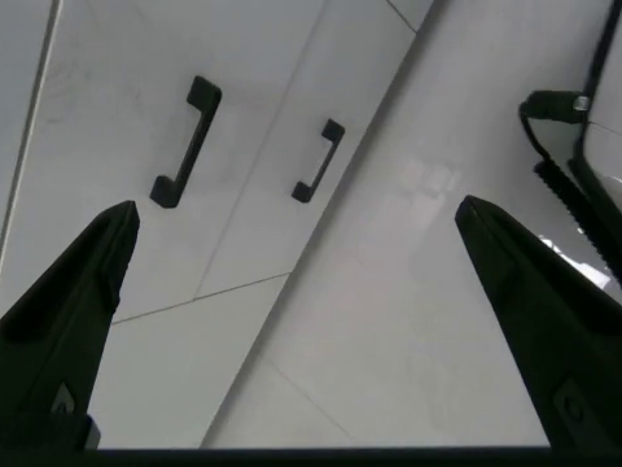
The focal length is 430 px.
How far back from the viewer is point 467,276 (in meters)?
0.642

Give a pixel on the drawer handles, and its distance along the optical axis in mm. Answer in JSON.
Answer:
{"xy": [197, 144], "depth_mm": 309}

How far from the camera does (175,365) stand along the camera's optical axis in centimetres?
46.9

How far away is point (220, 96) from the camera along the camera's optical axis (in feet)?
0.991

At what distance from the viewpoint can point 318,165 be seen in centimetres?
46.0

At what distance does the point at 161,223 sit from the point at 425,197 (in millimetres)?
442

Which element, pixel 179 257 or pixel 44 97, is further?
pixel 179 257

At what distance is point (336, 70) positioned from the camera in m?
0.398

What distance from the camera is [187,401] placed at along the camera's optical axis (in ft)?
1.769

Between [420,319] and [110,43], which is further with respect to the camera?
[420,319]

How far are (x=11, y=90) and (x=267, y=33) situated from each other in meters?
0.178

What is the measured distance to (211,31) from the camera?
279 mm

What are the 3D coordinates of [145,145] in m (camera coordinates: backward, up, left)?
(-0.285, 0.060, 0.113)

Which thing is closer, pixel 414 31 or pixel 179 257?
pixel 179 257

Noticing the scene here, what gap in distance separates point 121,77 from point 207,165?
10.4 centimetres

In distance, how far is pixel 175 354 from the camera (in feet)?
1.499

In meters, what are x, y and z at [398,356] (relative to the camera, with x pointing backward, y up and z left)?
(-0.700, -0.198, -0.140)

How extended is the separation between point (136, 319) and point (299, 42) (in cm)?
27.8
